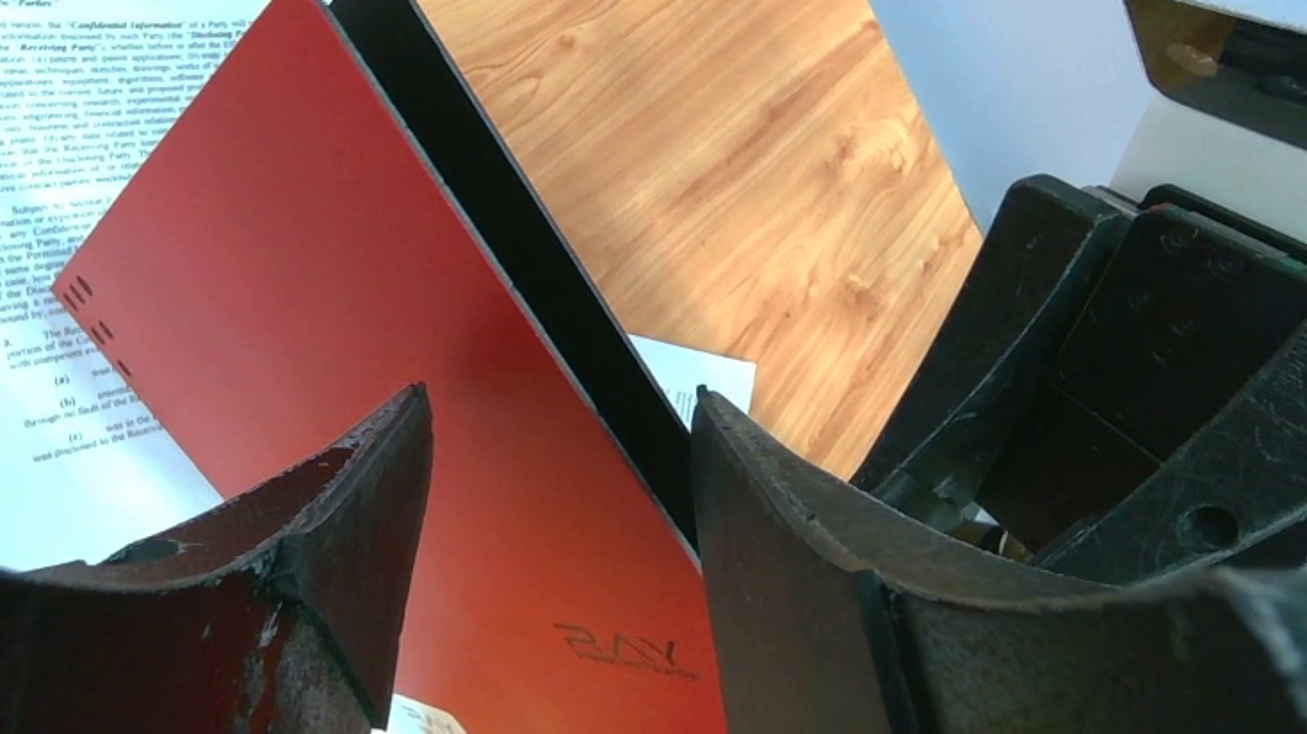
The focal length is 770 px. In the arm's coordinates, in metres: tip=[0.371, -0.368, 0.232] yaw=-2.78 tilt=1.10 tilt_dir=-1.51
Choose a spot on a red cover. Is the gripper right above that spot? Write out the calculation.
Red cover: pixel (282, 266)
Going straight down, the gripper lands at: (558, 404)
Error right in the picture: about -0.042 m
Error up in the picture: about 0.032 m
Picture right, in the arm's axes = (cos(yaw), sin(yaw)) = (cos(-2.78), sin(-2.78)) = (-0.935, -0.354)
Picture up, in the arm's axes = (-sin(yaw), cos(yaw)) = (0.354, -0.935)
Move = error right * picture right + error up * picture up = -0.042 * (-0.935, -0.354) + 0.032 * (0.354, -0.935) = (0.051, -0.015) m
New position = tip + move = (0.371, -0.368) + (0.051, -0.015) = (0.422, -0.383) m
Length of the move = sqrt(0.051^2 + (-0.015)^2) = 0.053 m
Lined up (within 0.02 m)? 0.053 >= 0.02, so no
